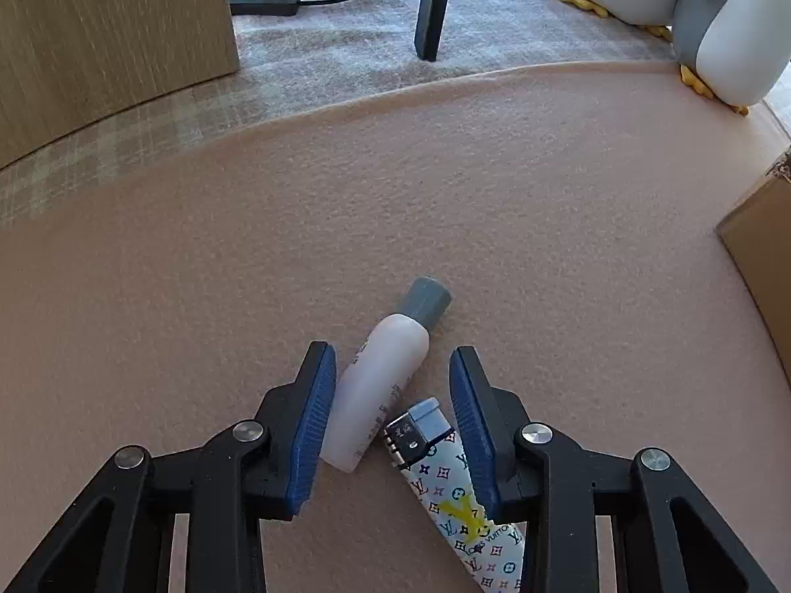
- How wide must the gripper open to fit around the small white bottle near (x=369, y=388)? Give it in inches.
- About 0.7 inches.
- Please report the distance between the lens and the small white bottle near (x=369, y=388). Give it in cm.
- About 12.0 centimetres.
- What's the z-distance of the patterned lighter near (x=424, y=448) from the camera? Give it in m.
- About 0.121 metres.
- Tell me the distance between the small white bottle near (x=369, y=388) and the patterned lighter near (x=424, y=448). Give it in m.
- About 0.028 metres.
